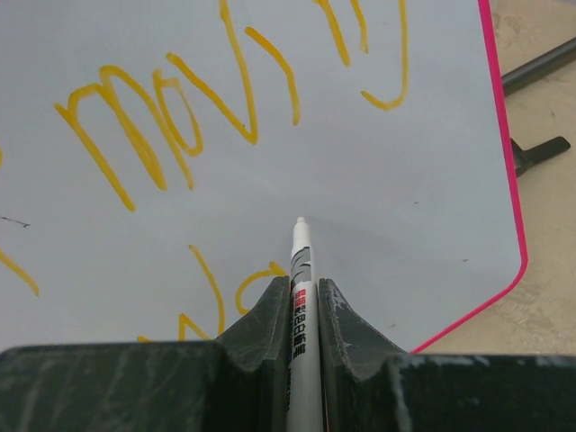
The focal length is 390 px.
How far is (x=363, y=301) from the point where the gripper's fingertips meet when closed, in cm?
10.9

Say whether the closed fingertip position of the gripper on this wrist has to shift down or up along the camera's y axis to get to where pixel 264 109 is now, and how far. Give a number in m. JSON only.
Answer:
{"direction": "up", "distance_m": 0.076}

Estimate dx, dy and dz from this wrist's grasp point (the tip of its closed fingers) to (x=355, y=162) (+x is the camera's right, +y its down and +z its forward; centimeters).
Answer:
(2.7, -5.6, 5.2)

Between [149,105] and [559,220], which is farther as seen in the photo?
[559,220]

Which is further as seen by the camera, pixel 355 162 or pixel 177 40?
pixel 355 162

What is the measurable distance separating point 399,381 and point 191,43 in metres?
0.16

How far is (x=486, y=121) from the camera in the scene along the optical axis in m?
0.21

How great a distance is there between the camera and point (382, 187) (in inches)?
8.31

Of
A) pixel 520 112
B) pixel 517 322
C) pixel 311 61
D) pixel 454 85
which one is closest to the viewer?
pixel 311 61

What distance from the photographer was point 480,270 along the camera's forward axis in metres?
0.26

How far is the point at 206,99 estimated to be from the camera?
167 mm

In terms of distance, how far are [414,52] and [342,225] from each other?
94 mm

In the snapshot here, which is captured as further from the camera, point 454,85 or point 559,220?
point 559,220

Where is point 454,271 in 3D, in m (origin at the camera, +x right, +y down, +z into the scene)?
(0.112, 0.037, 0.255)

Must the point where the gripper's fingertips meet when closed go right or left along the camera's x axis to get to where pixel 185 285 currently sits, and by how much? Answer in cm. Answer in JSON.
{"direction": "left", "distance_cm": 6.0}

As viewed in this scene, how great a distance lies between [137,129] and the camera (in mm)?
165

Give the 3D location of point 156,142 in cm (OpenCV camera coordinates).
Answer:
(-5.6, -3.1, 17.0)

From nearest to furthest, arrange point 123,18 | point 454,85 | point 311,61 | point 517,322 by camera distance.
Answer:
point 123,18 → point 311,61 → point 454,85 → point 517,322

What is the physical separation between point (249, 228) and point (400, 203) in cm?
8.6

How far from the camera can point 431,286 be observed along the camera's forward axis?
0.26 m

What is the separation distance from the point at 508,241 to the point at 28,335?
286 mm

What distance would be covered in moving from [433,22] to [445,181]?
0.09 m

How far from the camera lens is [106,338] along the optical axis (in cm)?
20.8

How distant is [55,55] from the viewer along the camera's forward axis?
0.15 m

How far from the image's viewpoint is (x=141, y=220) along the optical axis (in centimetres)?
18.3

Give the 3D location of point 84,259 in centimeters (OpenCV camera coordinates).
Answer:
(-9.4, 2.0, 18.5)

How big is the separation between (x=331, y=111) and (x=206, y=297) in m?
0.12
